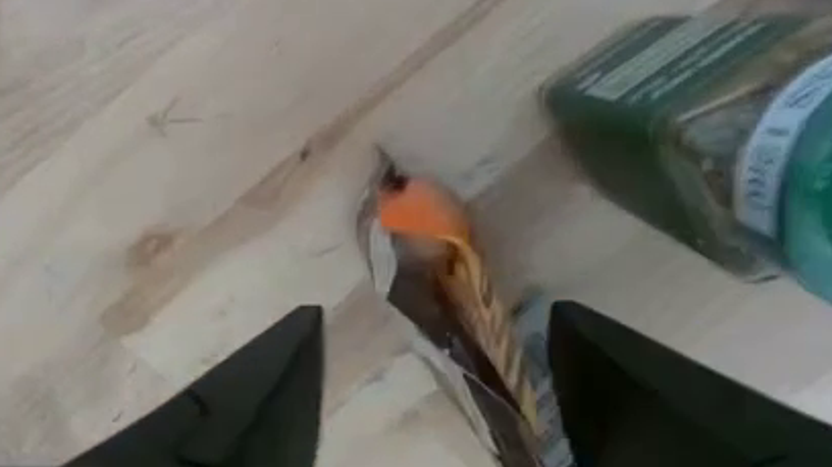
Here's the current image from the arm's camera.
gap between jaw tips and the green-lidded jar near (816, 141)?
0.066 m
